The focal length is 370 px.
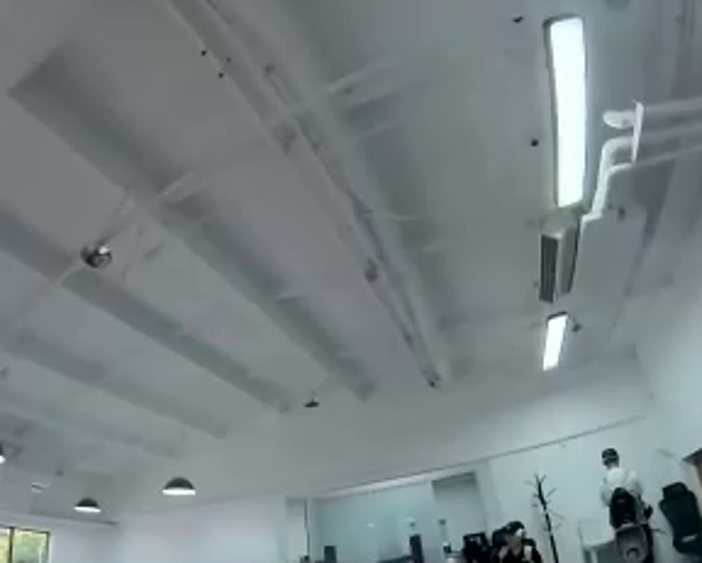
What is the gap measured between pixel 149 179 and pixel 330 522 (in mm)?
5013

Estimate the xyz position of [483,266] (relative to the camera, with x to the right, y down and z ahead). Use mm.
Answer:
(1251, -166, 3515)

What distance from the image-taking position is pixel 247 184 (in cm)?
267.2

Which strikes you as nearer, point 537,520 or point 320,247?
point 320,247

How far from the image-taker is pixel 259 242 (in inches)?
122.34

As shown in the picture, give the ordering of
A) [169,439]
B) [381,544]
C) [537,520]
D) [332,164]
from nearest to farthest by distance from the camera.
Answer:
[332,164] → [537,520] → [381,544] → [169,439]

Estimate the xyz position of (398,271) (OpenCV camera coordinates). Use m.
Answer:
(0.414, -0.090, 3.288)

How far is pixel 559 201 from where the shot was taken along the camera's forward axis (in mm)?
2248

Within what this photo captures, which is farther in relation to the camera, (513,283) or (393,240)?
(513,283)

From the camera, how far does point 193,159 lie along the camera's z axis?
246.5 cm

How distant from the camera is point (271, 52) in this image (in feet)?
6.363

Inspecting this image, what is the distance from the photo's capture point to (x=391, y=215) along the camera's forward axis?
2874 millimetres

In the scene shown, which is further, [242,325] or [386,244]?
[242,325]

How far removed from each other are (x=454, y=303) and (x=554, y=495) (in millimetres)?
2760

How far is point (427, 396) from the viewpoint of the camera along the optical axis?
5159 millimetres

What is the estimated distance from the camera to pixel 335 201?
2650mm

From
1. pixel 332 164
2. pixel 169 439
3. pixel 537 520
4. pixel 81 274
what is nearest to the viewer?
pixel 332 164

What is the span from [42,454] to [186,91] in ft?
19.510

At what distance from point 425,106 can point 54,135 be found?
7.506 ft

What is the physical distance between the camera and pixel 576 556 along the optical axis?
10.715 ft

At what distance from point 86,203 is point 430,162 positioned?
100.65 inches

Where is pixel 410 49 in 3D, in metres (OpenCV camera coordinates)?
(0.351, -1.320, 2.051)

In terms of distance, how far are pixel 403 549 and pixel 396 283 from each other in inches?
145.96
